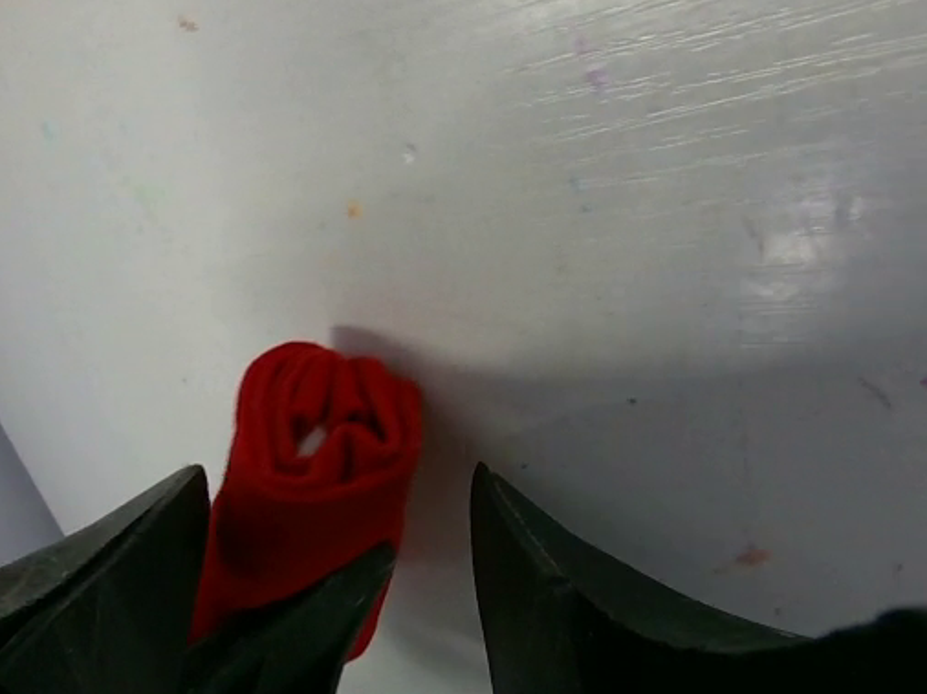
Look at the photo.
Looking at the image, how far left or right of the fingertips is the red sock at pixel (301, 511) (centimeters)?
Answer: Left by 0.7 centimeters
distance from camera to the red sock at pixel (301, 511) (centimeters)?
Answer: 14.3 centimeters
